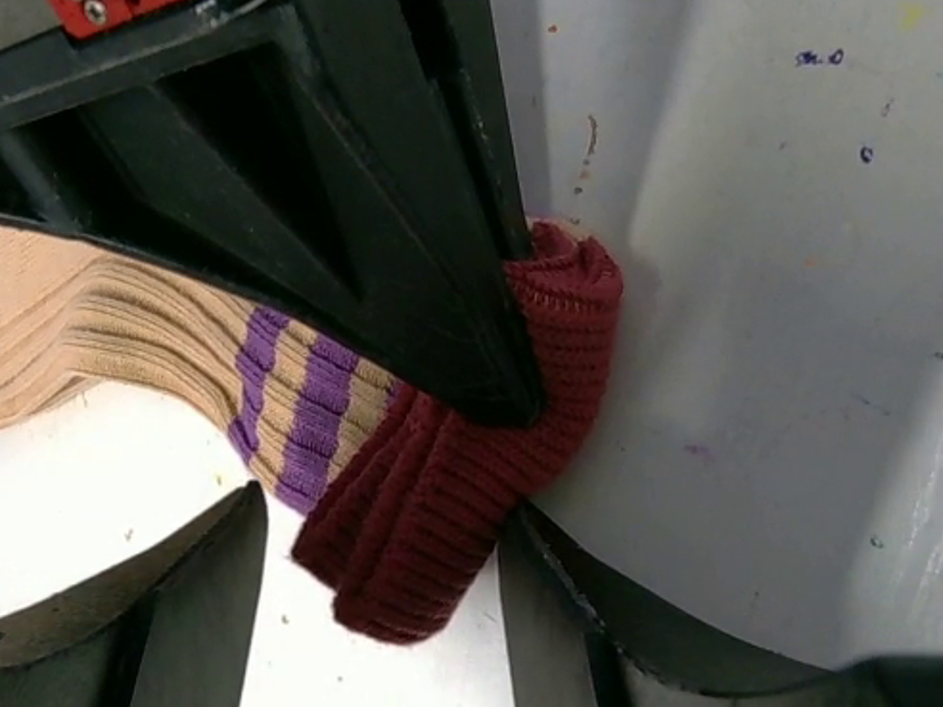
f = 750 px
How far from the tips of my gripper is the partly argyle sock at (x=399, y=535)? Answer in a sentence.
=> The distance separating the partly argyle sock at (x=399, y=535) from the fingertips is 1.4cm.
